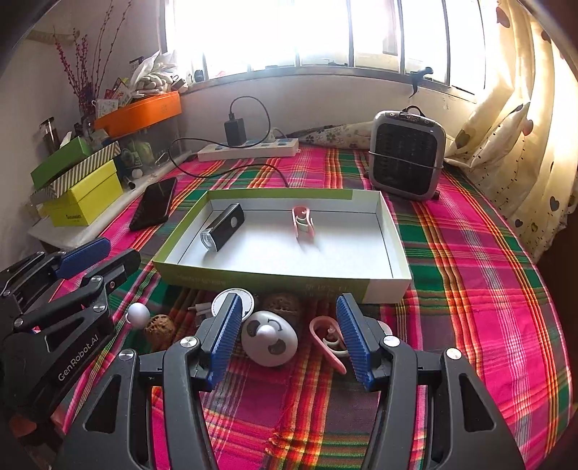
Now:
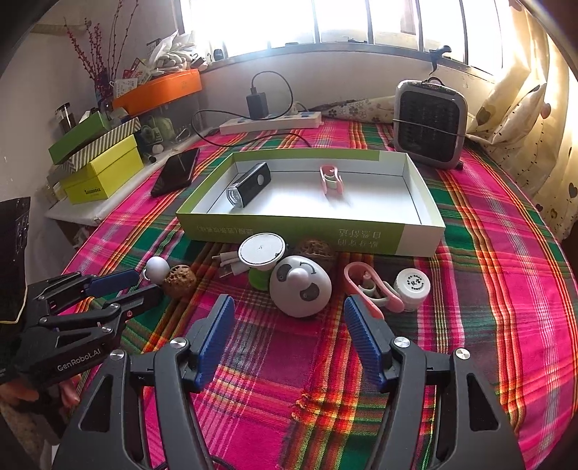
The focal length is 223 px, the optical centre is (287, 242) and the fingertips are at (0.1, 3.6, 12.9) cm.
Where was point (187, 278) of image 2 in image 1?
[167, 329]
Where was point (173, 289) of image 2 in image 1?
[154, 338]
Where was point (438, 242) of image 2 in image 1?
[406, 288]
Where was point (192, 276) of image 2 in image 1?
[171, 326]
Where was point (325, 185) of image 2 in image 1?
[297, 229]
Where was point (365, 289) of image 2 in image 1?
[329, 341]
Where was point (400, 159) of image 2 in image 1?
[373, 198]
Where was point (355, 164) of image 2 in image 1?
[328, 203]
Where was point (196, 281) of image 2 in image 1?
[175, 330]
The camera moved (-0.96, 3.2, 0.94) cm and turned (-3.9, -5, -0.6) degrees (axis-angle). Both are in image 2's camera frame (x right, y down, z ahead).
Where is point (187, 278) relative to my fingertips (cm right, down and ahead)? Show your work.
Same point in image 1: (167, 329)
Lens distortion: too large to triangulate
Depth ≈ 16.2 cm
Right of the camera ≈ -7.9 cm
Down from the camera ≈ 2.9 cm
Offset = (right, down, depth) − fingertips = (-7.9, 2.9, 16.2) − (0.1, 3.6, 12.9) = (-8.0, -0.7, 3.3) cm
Would closing now pinch that exact spot? no
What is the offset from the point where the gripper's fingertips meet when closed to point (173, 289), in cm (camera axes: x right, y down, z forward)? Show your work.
Same point in image 1: (154, 338)
Lens distortion: too large to triangulate
Depth ≈ 15.9 cm
Right of the camera ≈ -9.1 cm
Down from the camera ≈ 3.8 cm
Offset = (right, down, depth) − fingertips = (-9.1, 3.8, 15.9) − (0.1, 3.6, 12.9) = (-9.2, 0.2, 3.0) cm
Would closing now pinch that exact spot? no
